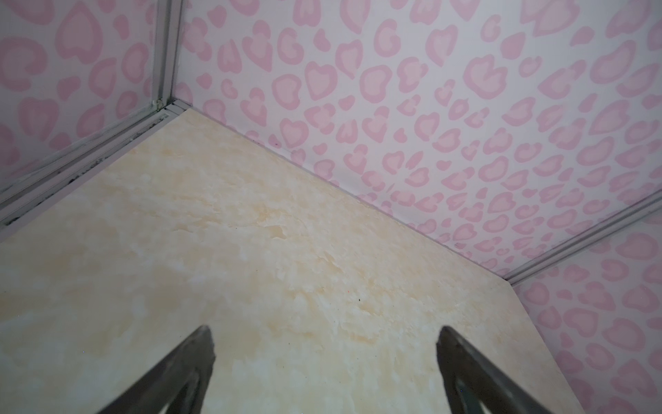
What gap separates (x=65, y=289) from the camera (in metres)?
0.234

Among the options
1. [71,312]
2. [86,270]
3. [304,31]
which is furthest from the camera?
[304,31]

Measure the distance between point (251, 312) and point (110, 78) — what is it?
1.430 feet

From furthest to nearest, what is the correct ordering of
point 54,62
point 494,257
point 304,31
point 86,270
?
point 494,257 → point 304,31 → point 54,62 → point 86,270

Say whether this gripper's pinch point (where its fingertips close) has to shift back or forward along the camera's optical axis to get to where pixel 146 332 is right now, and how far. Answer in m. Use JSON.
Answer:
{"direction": "forward", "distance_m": 0.151}

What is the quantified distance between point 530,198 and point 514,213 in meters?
0.057

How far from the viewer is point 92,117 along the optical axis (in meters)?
0.393

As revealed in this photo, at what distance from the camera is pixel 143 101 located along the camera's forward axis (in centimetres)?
49.5

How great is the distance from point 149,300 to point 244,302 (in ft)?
0.351

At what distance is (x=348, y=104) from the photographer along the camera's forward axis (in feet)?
1.765

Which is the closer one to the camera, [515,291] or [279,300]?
[279,300]

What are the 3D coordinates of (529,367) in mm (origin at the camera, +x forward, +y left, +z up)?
(559, -502, -362)

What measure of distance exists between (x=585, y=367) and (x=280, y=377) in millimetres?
868

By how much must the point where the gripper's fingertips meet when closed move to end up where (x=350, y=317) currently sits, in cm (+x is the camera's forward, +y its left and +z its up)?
(29.3, -4.8, -12.3)

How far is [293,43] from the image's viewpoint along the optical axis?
0.473 m

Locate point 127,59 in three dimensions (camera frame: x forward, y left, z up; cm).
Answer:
(41.0, 34.5, 24.5)

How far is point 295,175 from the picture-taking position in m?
0.564

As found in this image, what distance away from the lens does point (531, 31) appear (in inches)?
17.54

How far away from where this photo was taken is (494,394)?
0.209ft

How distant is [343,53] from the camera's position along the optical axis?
0.480m

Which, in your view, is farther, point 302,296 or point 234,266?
point 302,296

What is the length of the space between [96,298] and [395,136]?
0.591m

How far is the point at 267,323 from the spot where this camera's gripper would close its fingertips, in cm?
25.1

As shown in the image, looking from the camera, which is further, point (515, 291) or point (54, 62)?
point (515, 291)

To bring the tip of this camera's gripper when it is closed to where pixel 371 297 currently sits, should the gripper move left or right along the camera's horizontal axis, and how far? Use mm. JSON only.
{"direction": "right", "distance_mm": 95}

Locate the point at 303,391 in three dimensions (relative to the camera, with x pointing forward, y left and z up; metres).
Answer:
(0.285, 0.023, -0.213)

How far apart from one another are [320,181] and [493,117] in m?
0.431
